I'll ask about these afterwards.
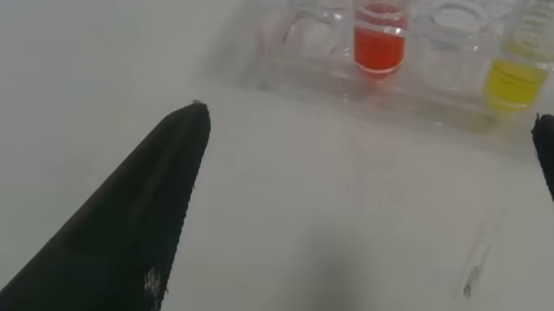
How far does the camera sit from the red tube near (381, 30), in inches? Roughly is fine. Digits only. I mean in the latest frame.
8
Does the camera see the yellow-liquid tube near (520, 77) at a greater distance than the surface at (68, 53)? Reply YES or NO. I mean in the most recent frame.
NO
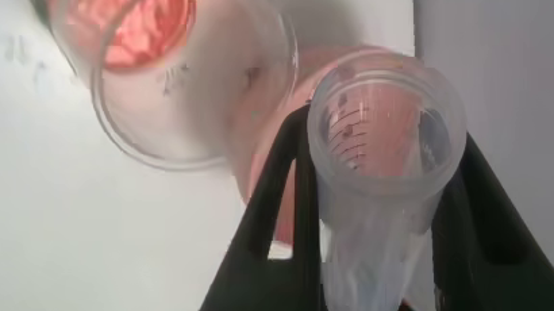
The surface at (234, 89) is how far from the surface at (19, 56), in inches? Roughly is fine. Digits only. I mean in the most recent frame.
5
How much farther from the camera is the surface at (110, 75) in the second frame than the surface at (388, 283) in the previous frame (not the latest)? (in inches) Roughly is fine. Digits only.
2
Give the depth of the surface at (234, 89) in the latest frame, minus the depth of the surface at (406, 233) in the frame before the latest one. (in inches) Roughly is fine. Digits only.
4
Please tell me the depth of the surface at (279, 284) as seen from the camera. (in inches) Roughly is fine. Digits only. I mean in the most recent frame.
3
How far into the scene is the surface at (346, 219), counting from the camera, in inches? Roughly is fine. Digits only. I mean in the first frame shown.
9
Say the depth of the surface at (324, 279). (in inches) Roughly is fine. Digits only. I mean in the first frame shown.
8
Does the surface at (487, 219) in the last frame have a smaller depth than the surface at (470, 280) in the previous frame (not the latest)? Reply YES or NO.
YES
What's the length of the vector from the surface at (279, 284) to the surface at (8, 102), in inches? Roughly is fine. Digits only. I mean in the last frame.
8
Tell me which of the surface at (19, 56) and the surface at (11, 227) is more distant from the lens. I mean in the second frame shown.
surface at (11, 227)
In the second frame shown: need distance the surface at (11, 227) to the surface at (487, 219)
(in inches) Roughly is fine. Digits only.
11
